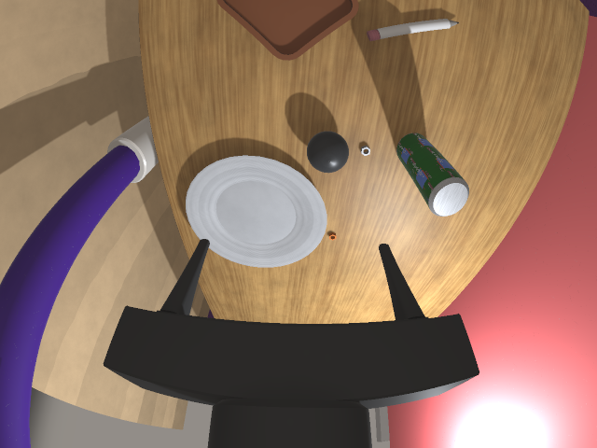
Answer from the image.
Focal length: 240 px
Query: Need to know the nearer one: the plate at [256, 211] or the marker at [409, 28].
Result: the marker
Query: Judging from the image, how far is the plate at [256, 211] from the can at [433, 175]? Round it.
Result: 29 cm
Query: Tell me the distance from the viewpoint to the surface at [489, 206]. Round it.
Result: 39 cm
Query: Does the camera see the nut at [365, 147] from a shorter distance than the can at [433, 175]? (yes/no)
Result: no
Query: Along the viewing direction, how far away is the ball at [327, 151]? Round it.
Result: 29 cm
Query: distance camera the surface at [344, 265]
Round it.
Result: 52 cm
